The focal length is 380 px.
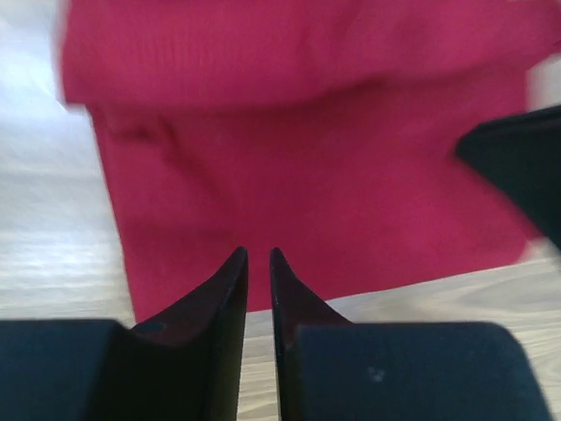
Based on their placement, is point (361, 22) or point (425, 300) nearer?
point (361, 22)

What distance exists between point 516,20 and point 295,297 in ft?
0.641

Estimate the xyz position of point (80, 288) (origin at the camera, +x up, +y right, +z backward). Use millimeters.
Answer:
(-39, -100, -187)

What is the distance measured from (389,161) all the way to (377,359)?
0.194 meters

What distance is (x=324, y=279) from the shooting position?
0.222 metres

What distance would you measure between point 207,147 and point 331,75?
6.9 cm

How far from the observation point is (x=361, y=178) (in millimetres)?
213

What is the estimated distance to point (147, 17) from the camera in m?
0.143

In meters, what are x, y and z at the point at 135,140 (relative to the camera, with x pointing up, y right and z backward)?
(0.032, -0.067, -0.173)

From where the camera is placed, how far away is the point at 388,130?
209 mm

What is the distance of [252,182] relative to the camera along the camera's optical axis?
0.646 feet

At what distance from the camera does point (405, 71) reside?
0.193 m

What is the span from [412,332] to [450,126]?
0.687 feet

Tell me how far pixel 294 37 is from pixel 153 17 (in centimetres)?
5.9

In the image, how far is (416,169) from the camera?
221 millimetres

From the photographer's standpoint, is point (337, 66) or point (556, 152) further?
point (337, 66)

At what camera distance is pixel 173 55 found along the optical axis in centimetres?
14.6

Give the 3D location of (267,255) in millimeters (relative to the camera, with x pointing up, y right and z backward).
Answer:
(-25, -7, -209)

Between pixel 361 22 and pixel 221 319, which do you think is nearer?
pixel 221 319

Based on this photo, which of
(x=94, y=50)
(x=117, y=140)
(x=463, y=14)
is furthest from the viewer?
(x=463, y=14)

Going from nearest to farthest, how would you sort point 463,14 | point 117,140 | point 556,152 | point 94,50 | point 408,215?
point 556,152
point 94,50
point 117,140
point 463,14
point 408,215

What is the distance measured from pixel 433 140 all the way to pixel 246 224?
0.382 feet

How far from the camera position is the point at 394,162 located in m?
0.216
